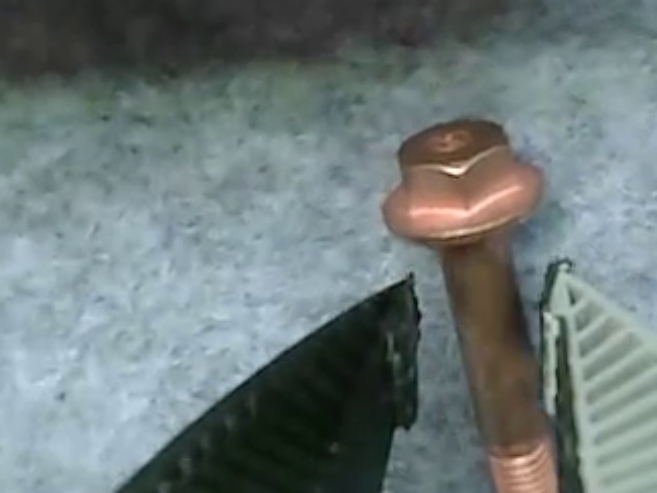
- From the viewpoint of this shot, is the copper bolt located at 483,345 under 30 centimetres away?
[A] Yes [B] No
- [A] Yes
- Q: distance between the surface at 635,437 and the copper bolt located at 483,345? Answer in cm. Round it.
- 3 centimetres
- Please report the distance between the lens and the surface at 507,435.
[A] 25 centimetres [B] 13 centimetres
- [B] 13 centimetres
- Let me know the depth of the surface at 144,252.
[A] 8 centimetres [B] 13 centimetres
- [B] 13 centimetres
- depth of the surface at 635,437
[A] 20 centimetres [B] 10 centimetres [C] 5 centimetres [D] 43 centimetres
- [B] 10 centimetres
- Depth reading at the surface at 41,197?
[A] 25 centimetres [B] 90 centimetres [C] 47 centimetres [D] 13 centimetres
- [D] 13 centimetres
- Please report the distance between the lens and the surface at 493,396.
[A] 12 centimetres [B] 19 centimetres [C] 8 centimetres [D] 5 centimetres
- [A] 12 centimetres
